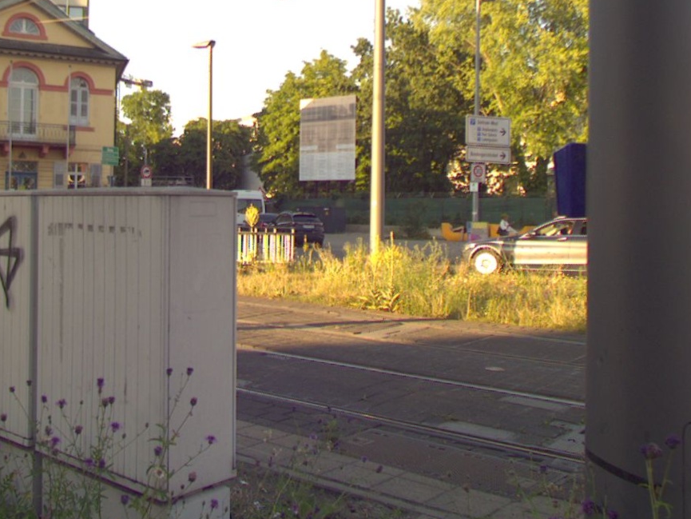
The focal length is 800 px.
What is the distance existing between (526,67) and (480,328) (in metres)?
48.4

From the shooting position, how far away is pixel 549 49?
54079 mm

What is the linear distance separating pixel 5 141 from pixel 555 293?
1155 inches

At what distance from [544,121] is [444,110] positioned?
7377mm

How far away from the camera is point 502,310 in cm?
1159

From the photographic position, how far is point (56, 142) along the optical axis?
37.1 metres

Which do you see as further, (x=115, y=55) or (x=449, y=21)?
(x=449, y=21)

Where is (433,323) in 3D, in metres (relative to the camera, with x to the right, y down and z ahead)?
(1.11, 0.80, 11.04)

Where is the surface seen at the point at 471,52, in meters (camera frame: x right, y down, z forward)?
(9.59, -15.66, 63.42)

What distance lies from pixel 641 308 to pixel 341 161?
46746 millimetres

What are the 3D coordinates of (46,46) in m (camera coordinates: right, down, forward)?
(-14.51, -10.02, 36.47)

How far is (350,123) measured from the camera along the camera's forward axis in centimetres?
5806

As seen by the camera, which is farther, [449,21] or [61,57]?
[449,21]

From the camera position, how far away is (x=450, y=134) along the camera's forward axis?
63122 mm

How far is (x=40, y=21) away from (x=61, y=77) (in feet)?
9.18

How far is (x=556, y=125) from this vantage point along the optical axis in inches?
2355

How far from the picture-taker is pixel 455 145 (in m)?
65.8

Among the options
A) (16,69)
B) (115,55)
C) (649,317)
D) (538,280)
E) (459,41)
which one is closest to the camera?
(649,317)

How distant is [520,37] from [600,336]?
1901 inches

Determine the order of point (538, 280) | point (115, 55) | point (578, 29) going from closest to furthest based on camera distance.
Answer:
point (538, 280) < point (115, 55) < point (578, 29)

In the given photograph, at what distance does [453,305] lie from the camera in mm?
11766

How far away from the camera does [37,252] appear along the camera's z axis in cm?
319
